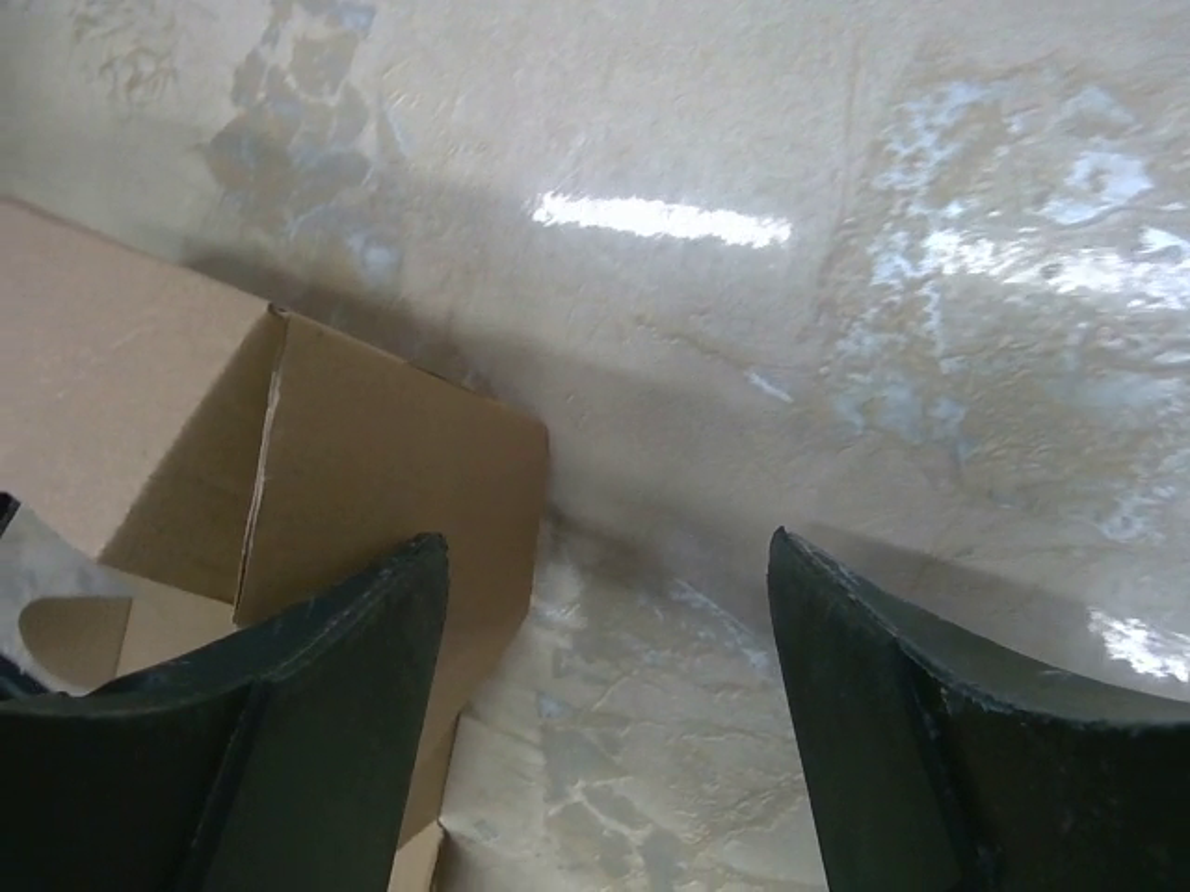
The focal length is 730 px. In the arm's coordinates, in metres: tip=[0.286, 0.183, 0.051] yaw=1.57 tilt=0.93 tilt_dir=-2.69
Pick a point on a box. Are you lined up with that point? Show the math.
Box: pixel (220, 446)
Where the gripper would land if lowered straight down: (683, 519)
Gap right in the image ~ -0.031 m
Gap up in the image ~ 0.023 m
Image right, in the arm's axes = (cos(yaw), sin(yaw)) = (cos(1.57), sin(1.57)) = (0.001, 1.000)
Image up, in the arm's axes = (-sin(yaw), cos(yaw)) = (-1.000, 0.001)
Move = gap right * image right + gap up * image up = -0.031 * (0.001, 1.000) + 0.023 * (-1.000, 0.001) = (-0.023, -0.031) m
Goal = tip + move = (0.286, 0.183) + (-0.023, -0.031) = (0.263, 0.152) m
Distance to move = sqrt((-0.023)**2 + (-0.031)**2) = 0.039 m
Lined up (within 0.02 m)? 0.039 >= 0.02, so no
